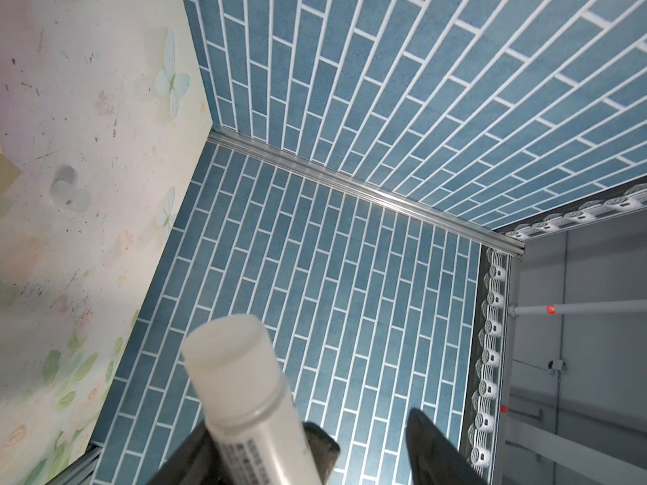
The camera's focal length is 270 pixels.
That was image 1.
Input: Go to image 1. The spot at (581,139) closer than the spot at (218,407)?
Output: No
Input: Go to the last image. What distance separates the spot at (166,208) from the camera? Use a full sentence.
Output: The depth of the spot at (166,208) is 54.3 centimeters.
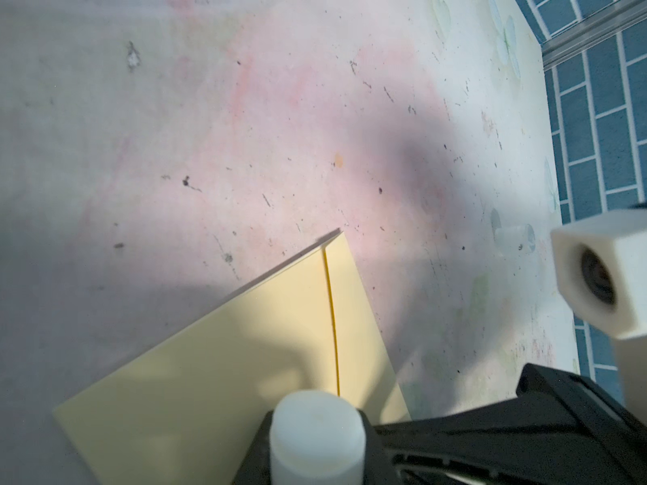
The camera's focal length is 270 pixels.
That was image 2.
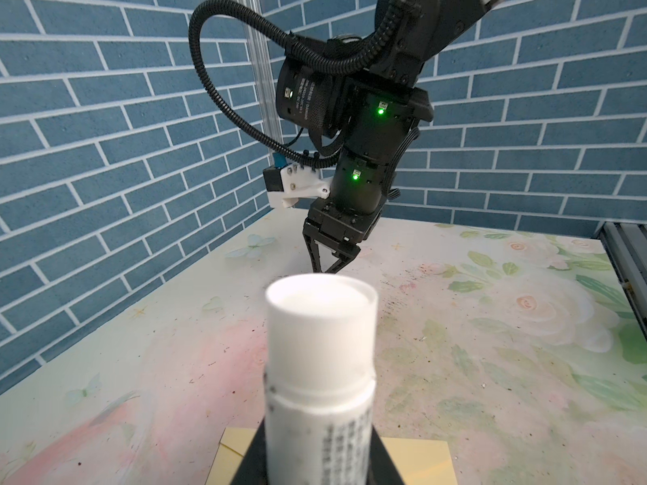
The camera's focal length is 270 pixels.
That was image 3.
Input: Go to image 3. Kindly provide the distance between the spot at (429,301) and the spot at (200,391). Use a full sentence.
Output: A straight line from the spot at (429,301) to the spot at (200,391) would be 33.3 centimeters long.
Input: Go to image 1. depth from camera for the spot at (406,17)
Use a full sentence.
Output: The spot at (406,17) has a depth from the camera of 40.0 centimeters.
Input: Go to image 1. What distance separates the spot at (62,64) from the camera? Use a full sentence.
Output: The depth of the spot at (62,64) is 25.9 centimeters.
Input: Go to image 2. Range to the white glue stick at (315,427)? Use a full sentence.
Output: The white glue stick at (315,427) sits 5.9 centimeters from the camera.
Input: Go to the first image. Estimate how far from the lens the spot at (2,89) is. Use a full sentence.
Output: Looking through the camera, the spot at (2,89) is about 21.5 centimeters away.
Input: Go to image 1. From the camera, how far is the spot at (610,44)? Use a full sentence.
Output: The image puts the spot at (610,44) at a depth of 37.4 centimeters.
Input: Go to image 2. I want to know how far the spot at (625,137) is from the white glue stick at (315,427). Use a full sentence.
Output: The segment joining the spot at (625,137) and the white glue stick at (315,427) has a length of 67.8 centimeters.
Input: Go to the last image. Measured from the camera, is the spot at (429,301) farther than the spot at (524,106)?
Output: No
